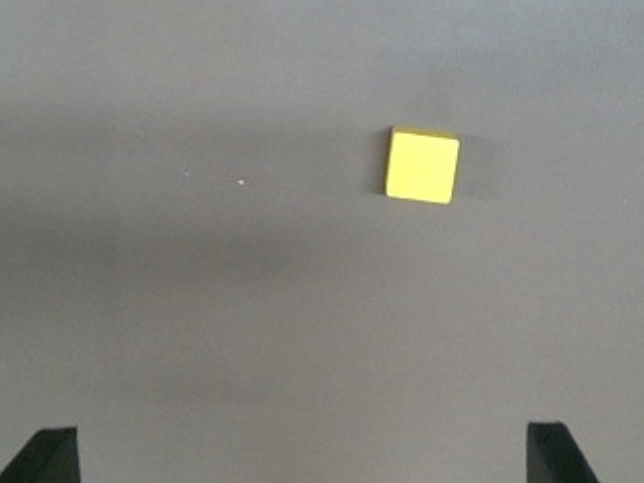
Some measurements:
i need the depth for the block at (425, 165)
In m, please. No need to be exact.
about 0.57 metres
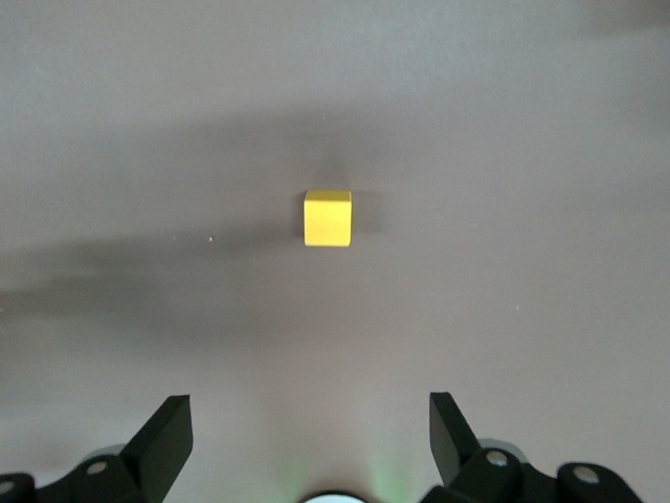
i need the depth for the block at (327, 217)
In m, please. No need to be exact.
about 0.43 metres
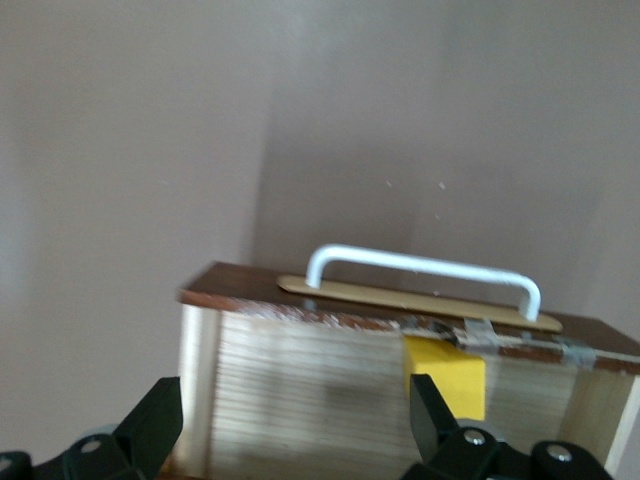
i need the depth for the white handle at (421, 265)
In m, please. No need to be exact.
about 0.27 metres
